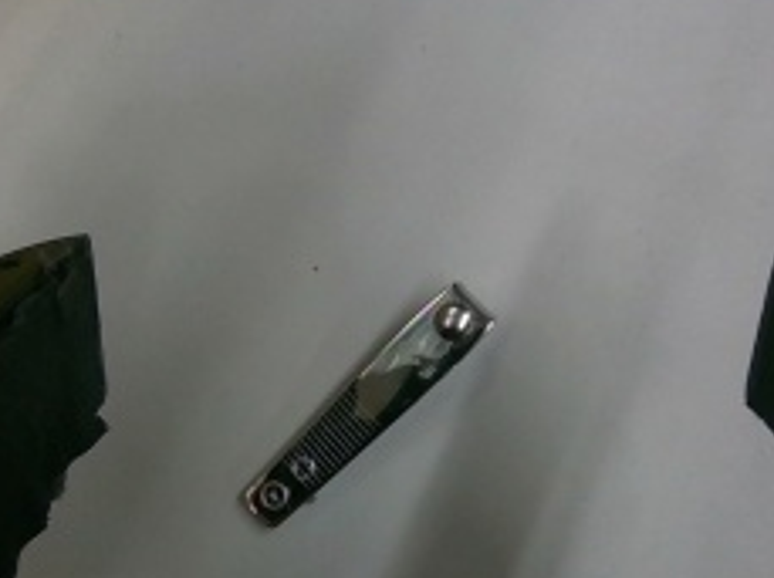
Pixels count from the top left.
What distance is the small metal clip from the camera at? A rough figure will do.
Answer: 141 millimeters.
Can you estimate how wide the small metal clip actually is? A rough figure will do.
Answer: 10 millimeters.
What is the true length of the small metal clip, not its size in pixels? A rough figure will do.
Answer: 57 millimeters.
